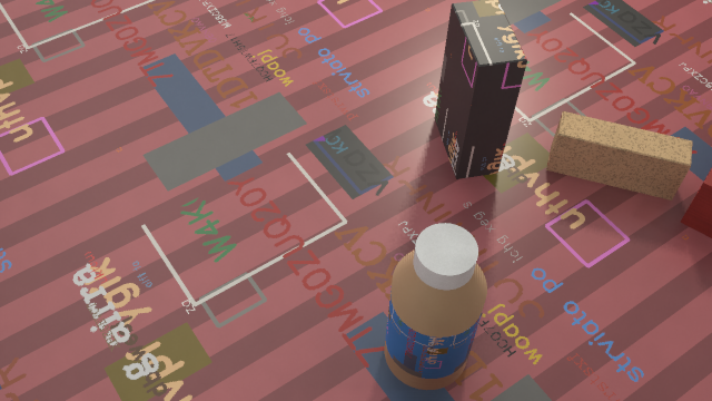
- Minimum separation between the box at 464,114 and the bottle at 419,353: 4 inches
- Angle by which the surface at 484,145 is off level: 90°
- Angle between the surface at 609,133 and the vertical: 90°
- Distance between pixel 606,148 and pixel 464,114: 4 inches
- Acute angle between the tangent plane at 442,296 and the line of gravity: 28°
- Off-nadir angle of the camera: 37°
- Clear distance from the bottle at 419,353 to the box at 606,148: 6 inches
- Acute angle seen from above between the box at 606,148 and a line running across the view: 17°
